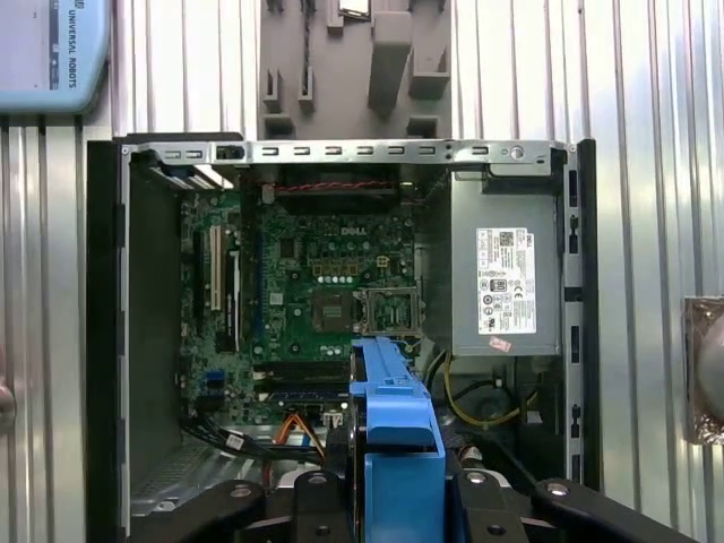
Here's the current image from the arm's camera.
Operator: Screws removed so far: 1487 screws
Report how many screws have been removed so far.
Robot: 1487 screws
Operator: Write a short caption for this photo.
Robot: An open desktop computer case seen from above, with a blue tool part reaching in from the bottom edge.
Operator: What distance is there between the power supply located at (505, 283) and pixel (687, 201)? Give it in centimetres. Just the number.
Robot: 32.0
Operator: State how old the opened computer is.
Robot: I can't tell the computer's age from the photo.
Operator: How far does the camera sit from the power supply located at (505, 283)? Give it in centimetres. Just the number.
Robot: 32.8
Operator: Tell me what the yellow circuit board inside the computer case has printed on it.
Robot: The circuit board is green, not yellow.
